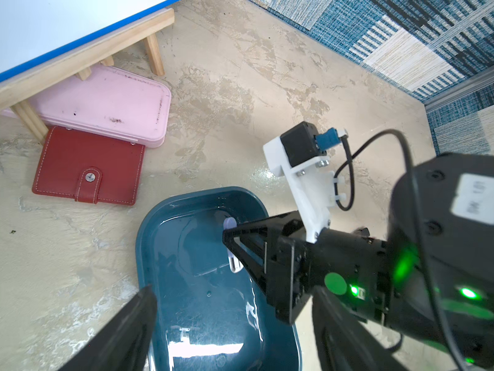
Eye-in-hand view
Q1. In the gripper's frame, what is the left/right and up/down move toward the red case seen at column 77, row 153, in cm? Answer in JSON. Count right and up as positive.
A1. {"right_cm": -18.8, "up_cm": 0.4}

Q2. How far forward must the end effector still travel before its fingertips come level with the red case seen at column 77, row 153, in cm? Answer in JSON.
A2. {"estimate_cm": 17.0}

